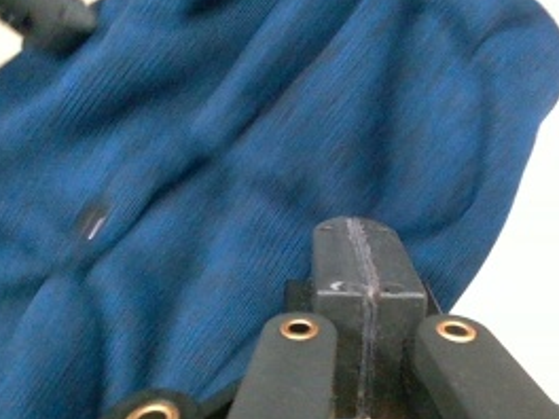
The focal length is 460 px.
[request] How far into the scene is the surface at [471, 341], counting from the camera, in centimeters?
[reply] ~6.7 centimeters
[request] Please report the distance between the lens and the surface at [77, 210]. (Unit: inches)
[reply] ~6.7 inches
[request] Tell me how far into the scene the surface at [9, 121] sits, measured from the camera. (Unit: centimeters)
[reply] ~18.4 centimeters
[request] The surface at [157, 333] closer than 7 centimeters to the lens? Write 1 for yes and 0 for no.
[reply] 0
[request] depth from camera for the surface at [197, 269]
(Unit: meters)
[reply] ~0.152 meters
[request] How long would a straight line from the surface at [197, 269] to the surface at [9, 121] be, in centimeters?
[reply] ~9.9 centimeters
